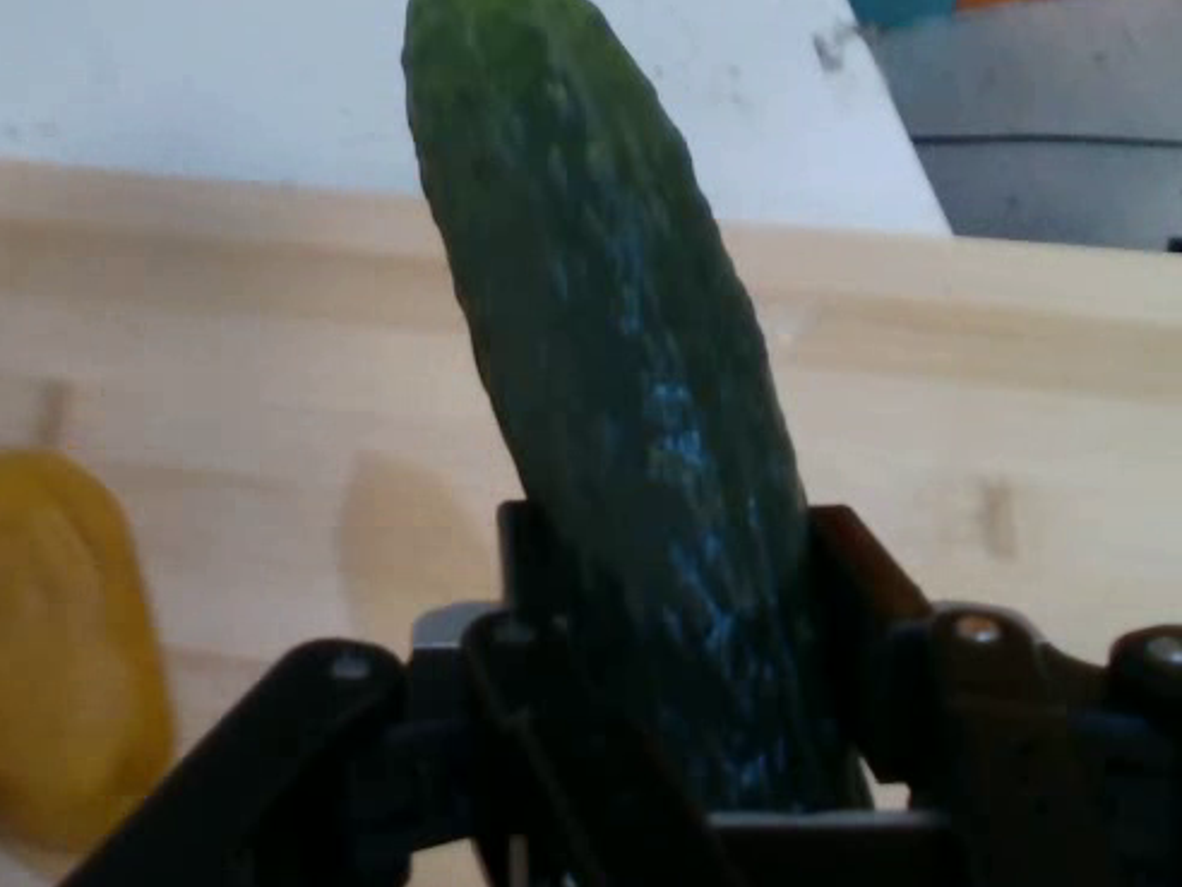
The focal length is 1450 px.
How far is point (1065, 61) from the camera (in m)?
1.242
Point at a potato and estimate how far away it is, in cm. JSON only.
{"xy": [37, 645], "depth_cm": 31.9}
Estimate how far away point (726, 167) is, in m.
0.444
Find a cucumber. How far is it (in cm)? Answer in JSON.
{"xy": [618, 347], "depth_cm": 16.6}
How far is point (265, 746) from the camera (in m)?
0.118
